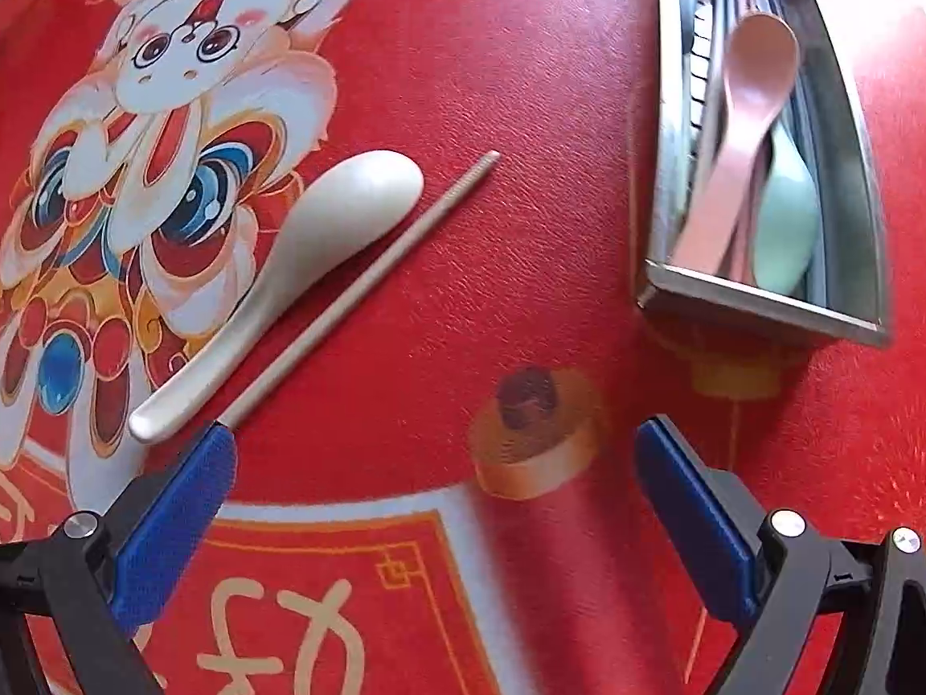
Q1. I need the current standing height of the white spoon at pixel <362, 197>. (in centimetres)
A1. 1.6cm

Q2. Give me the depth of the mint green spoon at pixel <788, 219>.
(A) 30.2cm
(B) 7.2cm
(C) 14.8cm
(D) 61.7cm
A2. C

